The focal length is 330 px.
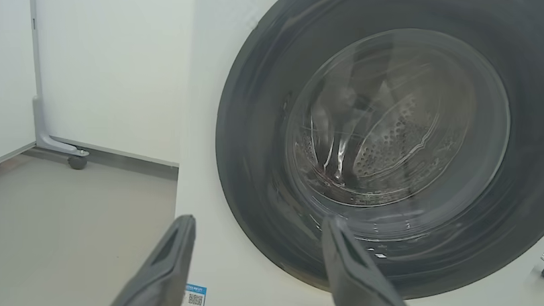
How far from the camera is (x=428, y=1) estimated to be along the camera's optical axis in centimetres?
38.8

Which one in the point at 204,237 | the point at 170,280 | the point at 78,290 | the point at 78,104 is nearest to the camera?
the point at 170,280

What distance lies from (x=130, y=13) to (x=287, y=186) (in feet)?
2.787

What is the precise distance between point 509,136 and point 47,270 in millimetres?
901

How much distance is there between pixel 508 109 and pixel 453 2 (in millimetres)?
157

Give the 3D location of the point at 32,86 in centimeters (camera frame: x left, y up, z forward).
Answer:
(80.2, 22.2, 107.7)

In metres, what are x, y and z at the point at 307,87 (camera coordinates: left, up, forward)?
(-0.047, 0.088, 0.460)

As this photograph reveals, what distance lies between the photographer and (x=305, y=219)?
0.501 m

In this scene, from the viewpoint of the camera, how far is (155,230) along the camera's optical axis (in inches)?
35.90

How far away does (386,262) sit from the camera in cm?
49.5

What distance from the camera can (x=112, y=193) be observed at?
1052mm

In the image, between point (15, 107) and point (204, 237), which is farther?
point (15, 107)

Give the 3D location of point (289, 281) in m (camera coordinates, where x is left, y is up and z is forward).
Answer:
(-0.029, -0.221, 0.555)

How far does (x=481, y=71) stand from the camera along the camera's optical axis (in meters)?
0.432

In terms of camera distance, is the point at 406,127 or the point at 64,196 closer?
the point at 406,127

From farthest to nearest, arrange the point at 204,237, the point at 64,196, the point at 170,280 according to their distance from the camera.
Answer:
the point at 64,196, the point at 204,237, the point at 170,280

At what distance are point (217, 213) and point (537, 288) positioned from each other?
1.132 metres

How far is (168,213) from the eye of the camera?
1.003 metres

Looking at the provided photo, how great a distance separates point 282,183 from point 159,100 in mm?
780

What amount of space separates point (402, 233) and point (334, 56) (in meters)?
0.292

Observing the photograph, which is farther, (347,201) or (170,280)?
(347,201)

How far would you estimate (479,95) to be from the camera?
44.8 cm

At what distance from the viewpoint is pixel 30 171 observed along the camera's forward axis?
3.553 ft
